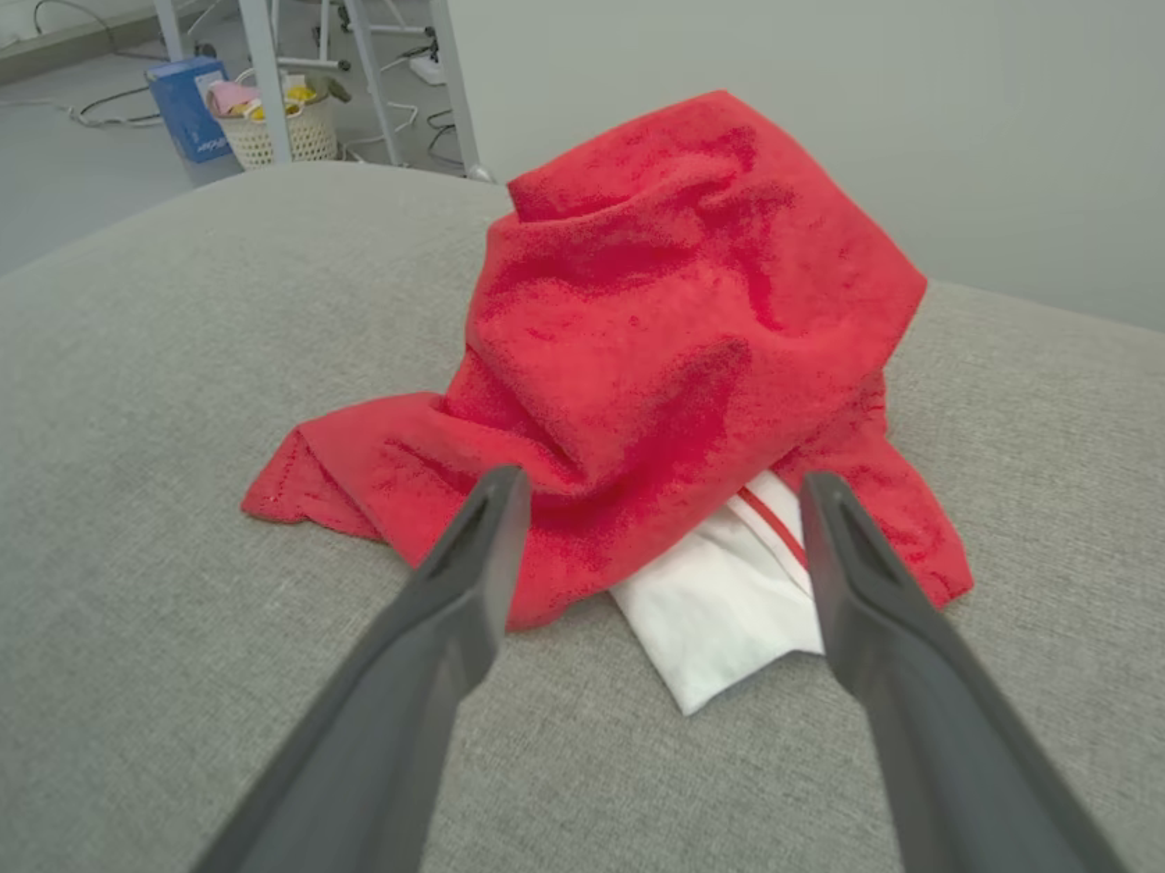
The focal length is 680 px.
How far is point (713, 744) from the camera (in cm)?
18.5
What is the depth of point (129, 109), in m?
1.900
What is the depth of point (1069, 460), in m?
0.256
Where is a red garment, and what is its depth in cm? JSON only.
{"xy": [697, 299], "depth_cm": 21.0}
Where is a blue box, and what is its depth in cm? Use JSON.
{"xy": [184, 77], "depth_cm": 148.1}
